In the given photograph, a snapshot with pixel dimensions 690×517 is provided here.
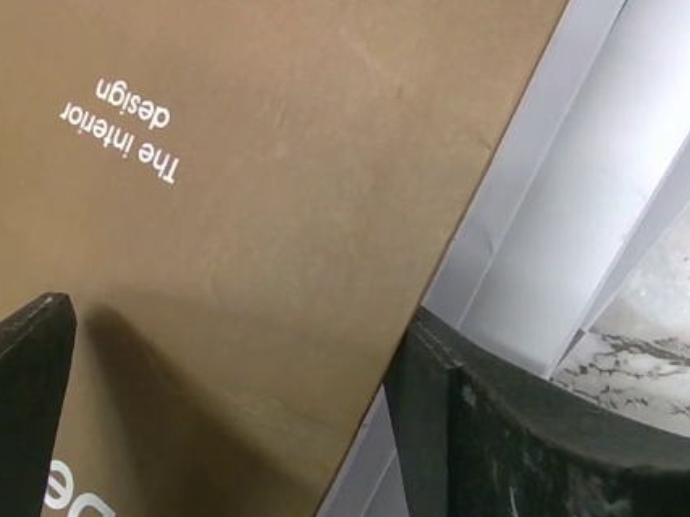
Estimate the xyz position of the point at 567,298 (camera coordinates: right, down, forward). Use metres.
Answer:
(0.048, 0.008, 0.162)

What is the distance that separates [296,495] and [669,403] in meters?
0.147

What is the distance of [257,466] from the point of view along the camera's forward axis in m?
0.135

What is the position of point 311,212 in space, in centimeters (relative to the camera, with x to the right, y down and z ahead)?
(-0.7, -0.9, 13.2)

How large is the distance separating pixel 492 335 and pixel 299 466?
59 mm

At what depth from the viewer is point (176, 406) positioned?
14.2 cm

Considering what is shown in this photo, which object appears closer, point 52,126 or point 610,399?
point 52,126

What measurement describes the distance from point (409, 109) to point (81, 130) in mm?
77

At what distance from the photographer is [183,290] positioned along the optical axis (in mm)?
142

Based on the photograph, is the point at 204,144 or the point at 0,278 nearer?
the point at 204,144

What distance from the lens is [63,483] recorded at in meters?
0.151

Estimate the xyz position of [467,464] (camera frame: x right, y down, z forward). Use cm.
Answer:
(1.5, 2.6, 9.5)

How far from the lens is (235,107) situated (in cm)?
13.9

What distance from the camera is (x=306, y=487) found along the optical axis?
131 millimetres

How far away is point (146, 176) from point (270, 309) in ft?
0.135

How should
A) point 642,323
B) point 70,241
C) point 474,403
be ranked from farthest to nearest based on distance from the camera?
point 642,323, point 70,241, point 474,403

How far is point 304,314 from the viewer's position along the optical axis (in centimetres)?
13.3

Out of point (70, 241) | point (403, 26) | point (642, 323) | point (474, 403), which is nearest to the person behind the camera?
point (474, 403)

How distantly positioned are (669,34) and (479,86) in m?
0.059

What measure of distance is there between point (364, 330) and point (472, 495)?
0.135 feet

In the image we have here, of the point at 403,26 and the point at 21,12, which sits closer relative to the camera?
the point at 403,26

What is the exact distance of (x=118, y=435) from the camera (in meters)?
0.147

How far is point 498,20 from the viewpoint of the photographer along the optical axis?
120 millimetres
